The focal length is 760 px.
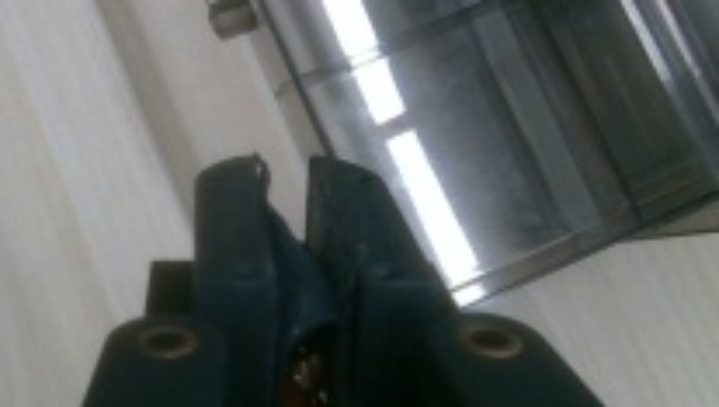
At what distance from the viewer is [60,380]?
0.251 meters

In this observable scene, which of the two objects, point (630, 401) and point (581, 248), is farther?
point (630, 401)

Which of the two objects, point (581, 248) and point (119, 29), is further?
point (119, 29)

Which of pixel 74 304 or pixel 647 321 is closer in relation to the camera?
pixel 74 304

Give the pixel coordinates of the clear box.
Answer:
(592, 12)

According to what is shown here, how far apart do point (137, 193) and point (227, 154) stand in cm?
3.7

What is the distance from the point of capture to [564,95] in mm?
244

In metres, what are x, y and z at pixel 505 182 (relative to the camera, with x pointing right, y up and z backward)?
(0.041, 0.006, -0.233)

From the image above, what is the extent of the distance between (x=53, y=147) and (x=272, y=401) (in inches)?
8.06

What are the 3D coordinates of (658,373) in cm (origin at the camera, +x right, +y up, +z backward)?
(11.4, -6.6, -32.7)

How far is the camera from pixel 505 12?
0.797 ft

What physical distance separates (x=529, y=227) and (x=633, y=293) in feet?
0.377

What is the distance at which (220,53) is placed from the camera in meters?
0.282

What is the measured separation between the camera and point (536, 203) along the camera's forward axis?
235 mm

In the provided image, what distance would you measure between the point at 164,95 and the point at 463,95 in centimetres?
11.0

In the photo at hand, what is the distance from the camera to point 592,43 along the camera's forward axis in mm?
242

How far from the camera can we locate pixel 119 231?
262mm

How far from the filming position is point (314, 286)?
0.092 meters
